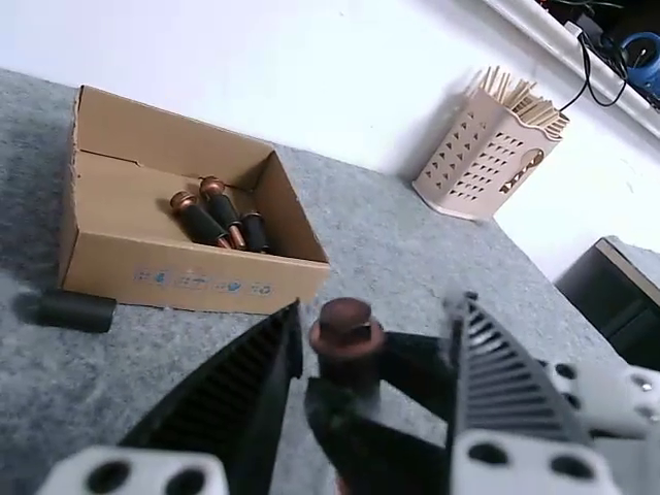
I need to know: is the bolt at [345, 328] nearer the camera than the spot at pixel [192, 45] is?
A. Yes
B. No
A
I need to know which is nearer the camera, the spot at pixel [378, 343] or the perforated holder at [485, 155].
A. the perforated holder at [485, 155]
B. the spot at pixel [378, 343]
B
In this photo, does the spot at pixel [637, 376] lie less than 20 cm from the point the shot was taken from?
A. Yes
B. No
A
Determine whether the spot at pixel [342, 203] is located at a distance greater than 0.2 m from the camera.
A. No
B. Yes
B
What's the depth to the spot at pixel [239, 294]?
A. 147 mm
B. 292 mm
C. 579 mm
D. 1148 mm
B
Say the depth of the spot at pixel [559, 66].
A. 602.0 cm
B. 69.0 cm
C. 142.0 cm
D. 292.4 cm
B
